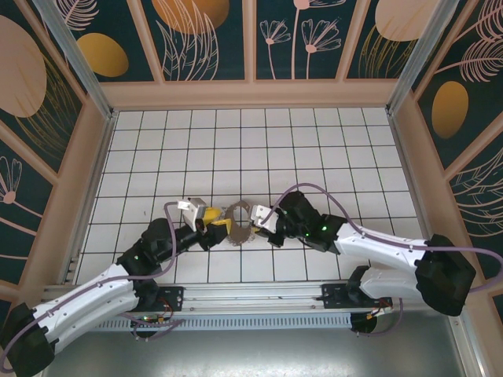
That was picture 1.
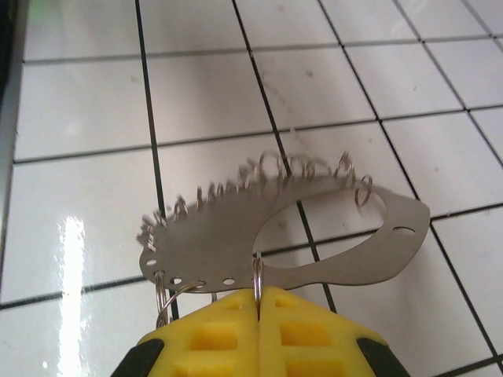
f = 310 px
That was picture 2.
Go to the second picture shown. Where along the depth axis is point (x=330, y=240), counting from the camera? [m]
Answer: Around 0.226 m.
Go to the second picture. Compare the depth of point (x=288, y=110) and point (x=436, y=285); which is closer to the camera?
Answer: Point (x=436, y=285).
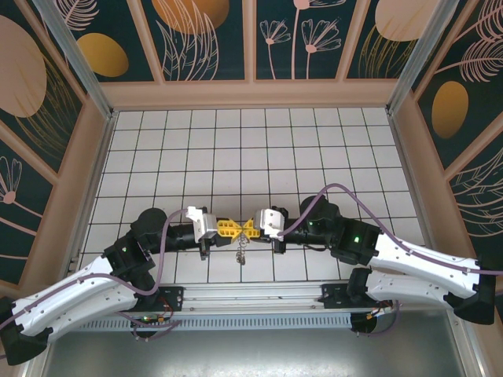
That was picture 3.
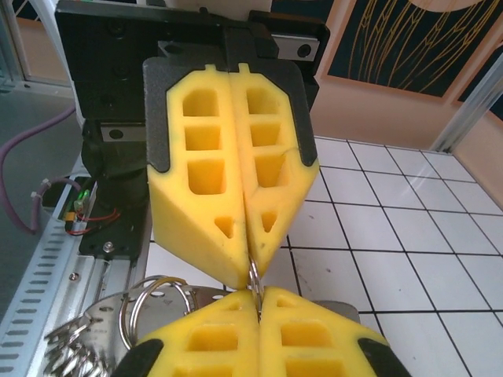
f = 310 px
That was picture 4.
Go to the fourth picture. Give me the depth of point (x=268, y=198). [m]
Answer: Around 0.088 m.
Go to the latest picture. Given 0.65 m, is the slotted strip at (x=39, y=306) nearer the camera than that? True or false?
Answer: True.
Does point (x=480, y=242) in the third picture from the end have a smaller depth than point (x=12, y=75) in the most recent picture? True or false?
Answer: True.
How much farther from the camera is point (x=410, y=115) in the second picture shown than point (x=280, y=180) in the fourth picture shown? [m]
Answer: 0.194 m.
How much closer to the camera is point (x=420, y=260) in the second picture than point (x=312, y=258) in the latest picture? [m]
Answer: 0.225 m.
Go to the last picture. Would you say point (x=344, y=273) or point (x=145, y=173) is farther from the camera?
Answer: Point (x=344, y=273).
